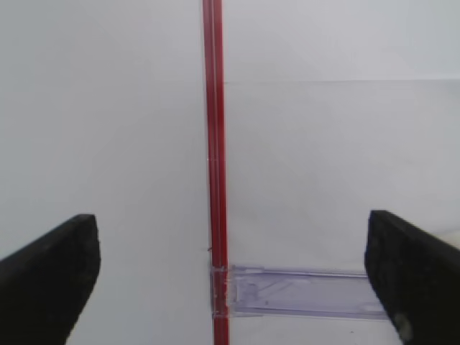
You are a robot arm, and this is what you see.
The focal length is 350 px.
Prompt: Move the jaws to point at the red strip at pixel (221, 308): how far each way (inches)? Round it.
Response: 0 inches left, 5 inches down

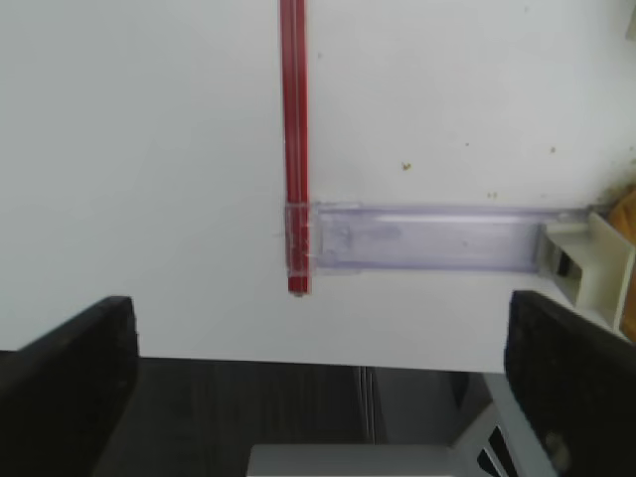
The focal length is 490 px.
Prompt: Move the jaws to point at the red strip at pixel (294, 128): how far each way (inches)? Round it.
Response: 0 inches left, 1 inch up

